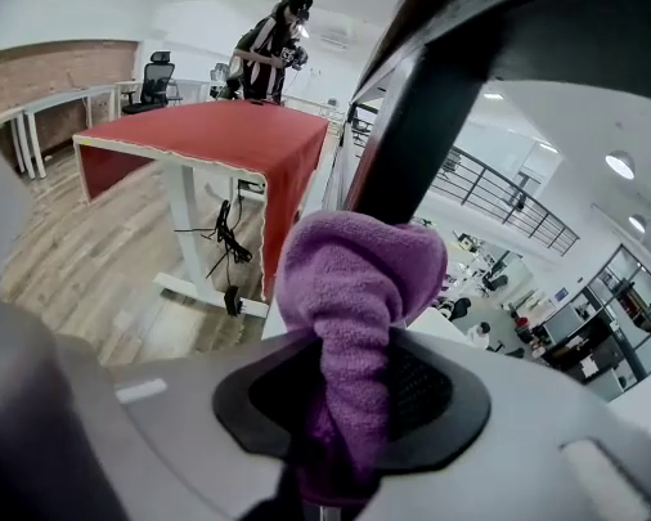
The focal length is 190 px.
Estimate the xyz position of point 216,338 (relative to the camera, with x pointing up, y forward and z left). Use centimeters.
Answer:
(-34.0, 77.9, 46.6)

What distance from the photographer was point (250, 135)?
1.400ft

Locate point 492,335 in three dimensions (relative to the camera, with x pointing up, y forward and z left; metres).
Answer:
(-2.315, 4.211, -4.591)

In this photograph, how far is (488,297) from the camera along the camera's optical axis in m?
5.511

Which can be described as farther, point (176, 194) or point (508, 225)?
point (508, 225)

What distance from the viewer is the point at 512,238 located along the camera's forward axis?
299.6 cm

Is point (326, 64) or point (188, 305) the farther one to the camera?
point (326, 64)

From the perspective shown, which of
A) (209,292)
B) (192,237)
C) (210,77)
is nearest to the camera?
(192,237)

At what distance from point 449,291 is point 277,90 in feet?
18.293

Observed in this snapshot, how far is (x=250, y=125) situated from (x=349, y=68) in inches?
274.20

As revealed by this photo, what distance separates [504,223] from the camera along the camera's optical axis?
10.077 feet

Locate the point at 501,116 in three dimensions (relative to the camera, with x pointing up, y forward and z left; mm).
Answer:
(4125, 3270, -5063)

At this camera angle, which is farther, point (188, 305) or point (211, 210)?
point (211, 210)

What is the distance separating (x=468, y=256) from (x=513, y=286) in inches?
135.36

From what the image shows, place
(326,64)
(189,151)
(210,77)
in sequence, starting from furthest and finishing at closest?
(326,64) → (210,77) → (189,151)

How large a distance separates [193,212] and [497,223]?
4555 millimetres

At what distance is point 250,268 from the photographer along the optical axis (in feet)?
3.599

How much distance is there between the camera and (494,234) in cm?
297.6

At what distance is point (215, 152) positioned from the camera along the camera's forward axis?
306mm

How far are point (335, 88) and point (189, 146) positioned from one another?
7.100 meters

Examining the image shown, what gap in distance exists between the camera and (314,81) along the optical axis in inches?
189.72

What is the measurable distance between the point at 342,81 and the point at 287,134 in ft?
22.537

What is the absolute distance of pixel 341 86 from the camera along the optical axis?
4836mm
